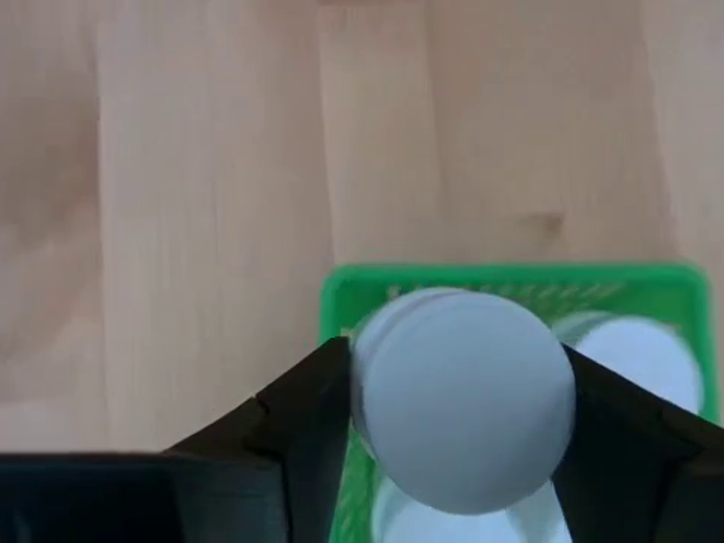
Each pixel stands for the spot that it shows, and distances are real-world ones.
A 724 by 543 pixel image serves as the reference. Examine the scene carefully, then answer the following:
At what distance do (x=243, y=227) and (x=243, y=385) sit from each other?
2.44 inches

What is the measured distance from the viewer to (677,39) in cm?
20.3

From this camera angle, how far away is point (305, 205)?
0.650 feet

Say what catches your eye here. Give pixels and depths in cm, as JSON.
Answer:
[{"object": "white pill bottle", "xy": [462, 395], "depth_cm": 7.8}, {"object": "basket", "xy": [702, 329], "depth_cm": 18.1}]

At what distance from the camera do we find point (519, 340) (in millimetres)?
79

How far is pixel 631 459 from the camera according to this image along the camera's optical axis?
64 millimetres

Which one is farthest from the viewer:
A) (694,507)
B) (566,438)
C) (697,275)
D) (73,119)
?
(73,119)

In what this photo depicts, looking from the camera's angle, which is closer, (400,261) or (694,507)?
(694,507)

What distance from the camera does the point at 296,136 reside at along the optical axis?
0.20 meters

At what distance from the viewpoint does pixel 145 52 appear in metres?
0.21

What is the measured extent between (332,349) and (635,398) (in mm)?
55

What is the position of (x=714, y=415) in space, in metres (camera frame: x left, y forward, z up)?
(-0.133, 0.175, -0.054)

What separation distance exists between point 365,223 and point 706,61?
164 millimetres

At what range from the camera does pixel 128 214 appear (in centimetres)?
20.0

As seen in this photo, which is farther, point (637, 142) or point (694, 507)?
point (637, 142)

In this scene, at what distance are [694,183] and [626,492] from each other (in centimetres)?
17.7

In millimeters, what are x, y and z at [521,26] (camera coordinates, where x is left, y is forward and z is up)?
(-69, 207, 106)

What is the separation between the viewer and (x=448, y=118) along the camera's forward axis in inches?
7.94
